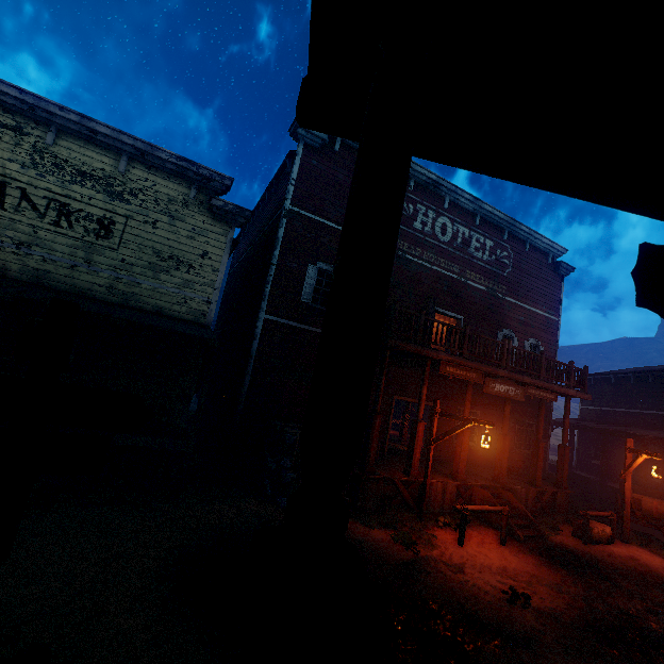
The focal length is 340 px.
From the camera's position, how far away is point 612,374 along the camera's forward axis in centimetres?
2060

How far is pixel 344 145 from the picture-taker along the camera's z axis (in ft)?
43.1

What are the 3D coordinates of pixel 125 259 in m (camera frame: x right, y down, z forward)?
(-5.84, -2.06, 9.60)

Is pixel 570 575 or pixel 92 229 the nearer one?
pixel 570 575

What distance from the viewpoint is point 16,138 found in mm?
8704

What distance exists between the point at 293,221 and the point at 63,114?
22.0 ft

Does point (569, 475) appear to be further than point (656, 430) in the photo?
Yes

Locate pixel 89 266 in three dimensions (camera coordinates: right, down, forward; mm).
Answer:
(-6549, -1778, 9215)

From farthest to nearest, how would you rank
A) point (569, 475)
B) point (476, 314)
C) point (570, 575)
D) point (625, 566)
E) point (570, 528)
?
point (569, 475), point (476, 314), point (570, 528), point (625, 566), point (570, 575)

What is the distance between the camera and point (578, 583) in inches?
296

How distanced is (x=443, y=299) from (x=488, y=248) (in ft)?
13.3

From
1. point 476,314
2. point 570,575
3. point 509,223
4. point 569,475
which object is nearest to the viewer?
point 570,575

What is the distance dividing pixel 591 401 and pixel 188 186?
26105mm

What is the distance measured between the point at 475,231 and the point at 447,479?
36.8 ft

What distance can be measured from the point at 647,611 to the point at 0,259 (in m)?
16.4

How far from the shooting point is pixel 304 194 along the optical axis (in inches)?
484

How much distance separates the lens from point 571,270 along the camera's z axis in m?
18.8

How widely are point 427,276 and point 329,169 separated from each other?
19.3 feet

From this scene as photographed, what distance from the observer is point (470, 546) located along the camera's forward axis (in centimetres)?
846

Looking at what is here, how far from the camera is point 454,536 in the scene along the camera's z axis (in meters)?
8.85

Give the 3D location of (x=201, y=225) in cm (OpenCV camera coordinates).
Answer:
(-404, -333, 1056)

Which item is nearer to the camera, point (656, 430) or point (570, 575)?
point (570, 575)

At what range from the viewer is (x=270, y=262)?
38.2 ft
